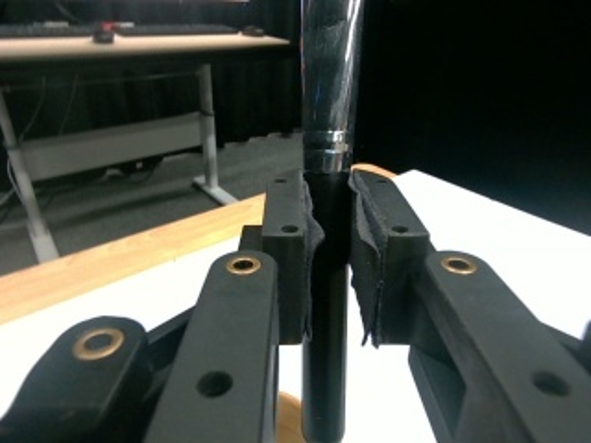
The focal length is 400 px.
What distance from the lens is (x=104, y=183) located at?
202.9 cm

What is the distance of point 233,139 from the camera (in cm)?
246.3

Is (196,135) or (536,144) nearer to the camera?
(536,144)

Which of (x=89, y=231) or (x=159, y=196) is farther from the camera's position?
(x=159, y=196)

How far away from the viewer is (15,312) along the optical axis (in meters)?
0.34

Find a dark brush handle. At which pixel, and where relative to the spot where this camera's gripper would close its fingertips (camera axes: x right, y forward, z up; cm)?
(327, 277), offset (-0.3, -1.3, -1.2)

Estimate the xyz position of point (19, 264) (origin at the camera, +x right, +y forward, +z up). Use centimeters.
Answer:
(-102.5, 148.7, -16.1)

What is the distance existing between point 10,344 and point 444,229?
428 mm

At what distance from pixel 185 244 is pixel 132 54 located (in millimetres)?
754

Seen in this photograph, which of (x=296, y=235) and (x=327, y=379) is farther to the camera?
(x=327, y=379)

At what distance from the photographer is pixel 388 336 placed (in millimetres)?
84

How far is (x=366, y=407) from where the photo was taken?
0.26 meters

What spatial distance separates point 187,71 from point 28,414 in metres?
2.10

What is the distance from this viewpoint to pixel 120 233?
1.63 m

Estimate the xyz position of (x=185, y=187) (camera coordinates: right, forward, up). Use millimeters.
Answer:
(-554, 2029, 173)

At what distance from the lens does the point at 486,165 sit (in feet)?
3.12

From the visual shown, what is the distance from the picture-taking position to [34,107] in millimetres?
1587

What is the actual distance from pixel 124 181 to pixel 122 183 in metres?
0.02
